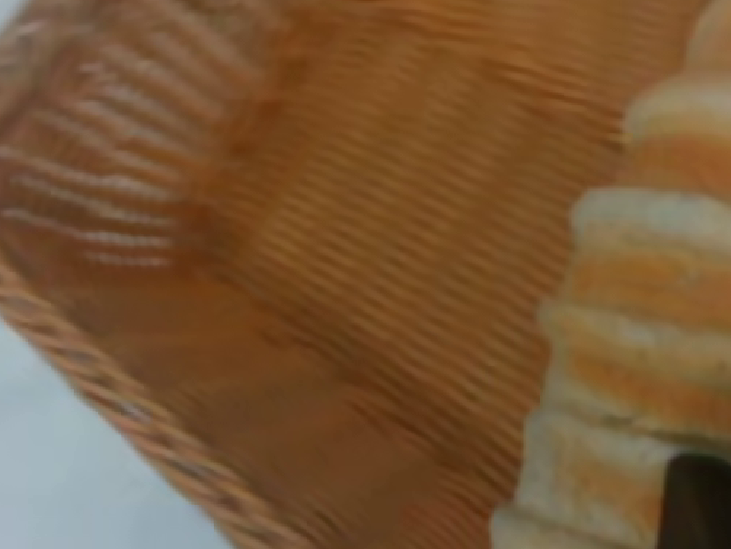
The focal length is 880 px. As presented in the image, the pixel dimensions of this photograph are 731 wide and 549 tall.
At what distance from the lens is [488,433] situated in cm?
29.3

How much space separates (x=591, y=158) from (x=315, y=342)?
11.8cm

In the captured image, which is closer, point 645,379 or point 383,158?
point 645,379

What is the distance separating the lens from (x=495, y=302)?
11.97 inches

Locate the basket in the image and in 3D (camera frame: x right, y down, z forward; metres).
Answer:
(299, 310), at (-0.025, 0.014, 0.331)

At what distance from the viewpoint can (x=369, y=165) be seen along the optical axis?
0.335m

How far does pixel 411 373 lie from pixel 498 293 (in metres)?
0.041

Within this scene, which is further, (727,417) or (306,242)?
(306,242)

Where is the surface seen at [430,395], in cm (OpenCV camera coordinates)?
(2.2, 4.2, 30.4)

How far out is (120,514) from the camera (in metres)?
0.337

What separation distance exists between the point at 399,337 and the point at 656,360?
0.201m

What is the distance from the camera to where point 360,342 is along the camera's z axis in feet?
1.045

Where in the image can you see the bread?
[693, 310]

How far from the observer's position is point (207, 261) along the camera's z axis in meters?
0.352

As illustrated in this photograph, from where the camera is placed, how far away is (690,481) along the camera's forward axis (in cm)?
11.3

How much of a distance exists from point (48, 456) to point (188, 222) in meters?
0.108

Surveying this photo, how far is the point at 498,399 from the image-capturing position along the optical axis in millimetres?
295

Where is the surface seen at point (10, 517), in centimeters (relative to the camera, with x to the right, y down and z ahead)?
(-14.0, 9.7, 35.6)

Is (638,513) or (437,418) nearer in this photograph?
(638,513)
